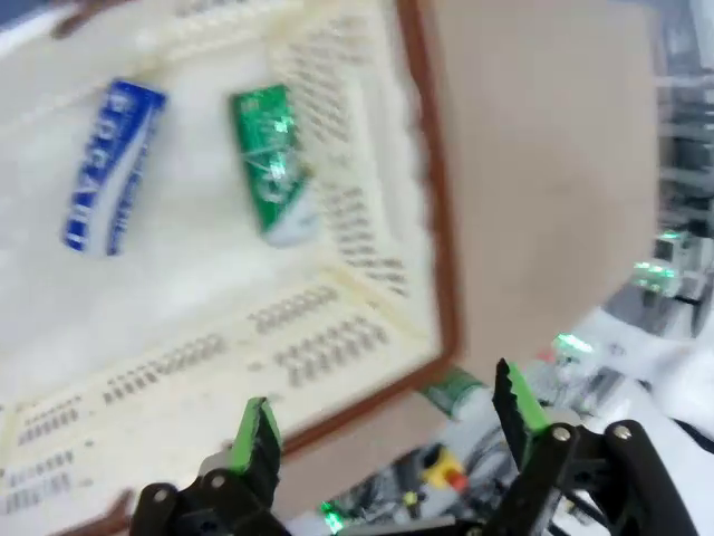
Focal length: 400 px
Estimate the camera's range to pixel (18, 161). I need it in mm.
240

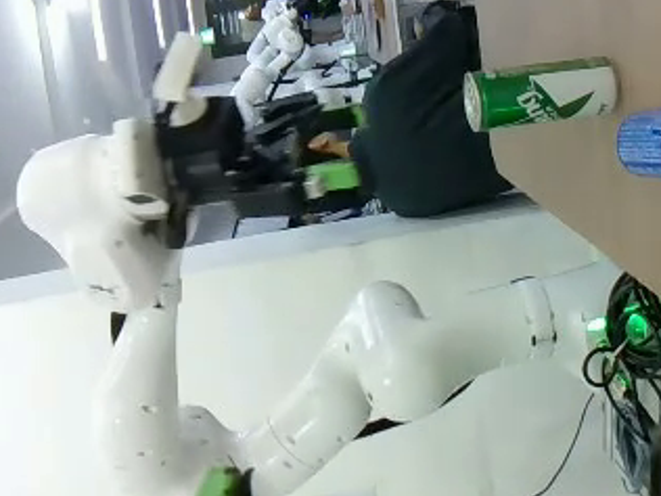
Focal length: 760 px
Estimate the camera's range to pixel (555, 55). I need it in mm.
768

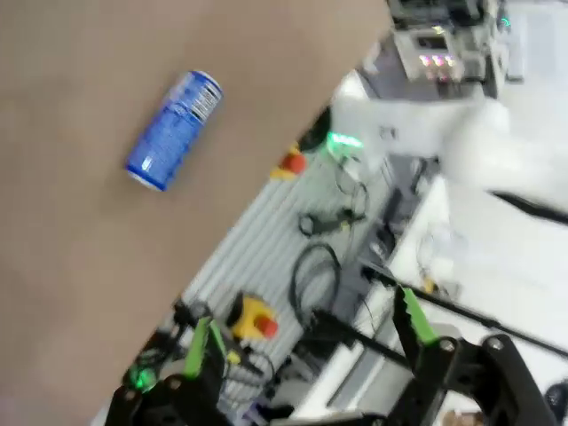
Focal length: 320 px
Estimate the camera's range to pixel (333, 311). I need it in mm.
932

